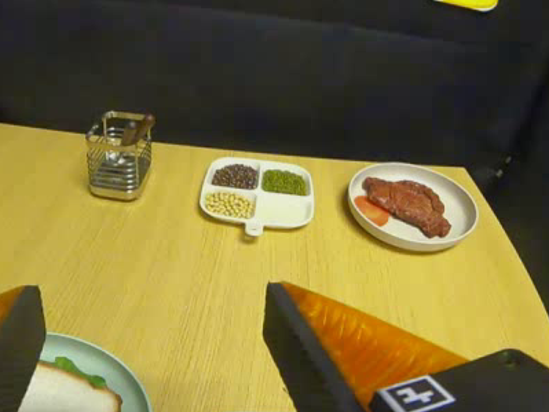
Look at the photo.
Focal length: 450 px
(1) I need to know which of the spot at (262, 142) and the spot at (193, 352) is farther from the camera.
a) the spot at (262, 142) b) the spot at (193, 352)
Solution: a
(2) Pick the nearer of the spot at (308, 356) and the spot at (409, 233).
a) the spot at (409, 233) b) the spot at (308, 356)
Solution: b
(3) How far off is the spot at (130, 335) from whoever took this picture?
a) 0.417 meters b) 1.902 meters c) 0.891 meters d) 4.059 meters
Solution: a
(4) distance from camera to the spot at (246, 325)?
a) 0.815 meters b) 0.453 meters c) 1.465 meters
Solution: b
(5) how far between the spot at (130, 335) and the spot at (193, 352)
a) 0.031 meters b) 0.065 meters c) 0.015 meters
Solution: b
(6) I want to know how far the spot at (153, 236) is from the camera.
a) 0.544 meters b) 1.777 meters c) 0.983 meters
Solution: a
